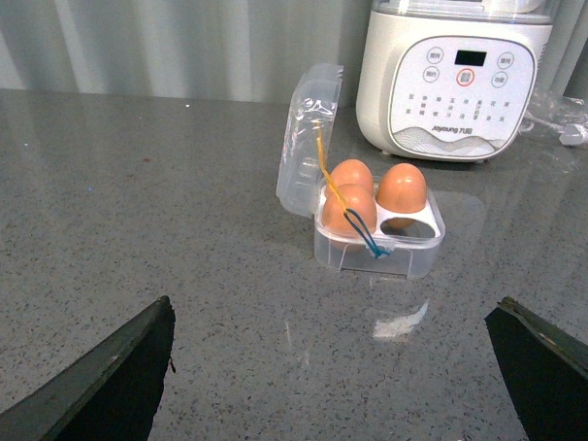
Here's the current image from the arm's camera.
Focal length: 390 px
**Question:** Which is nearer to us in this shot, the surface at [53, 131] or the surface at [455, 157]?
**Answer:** the surface at [455, 157]

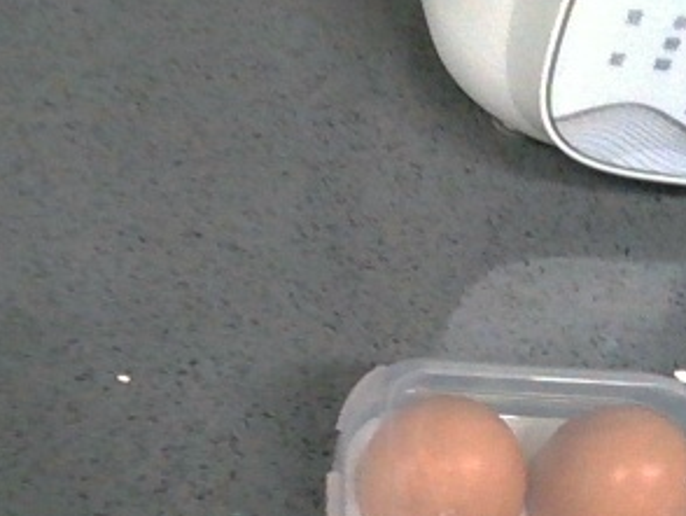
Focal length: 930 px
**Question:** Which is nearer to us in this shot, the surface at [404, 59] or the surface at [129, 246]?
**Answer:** the surface at [129, 246]

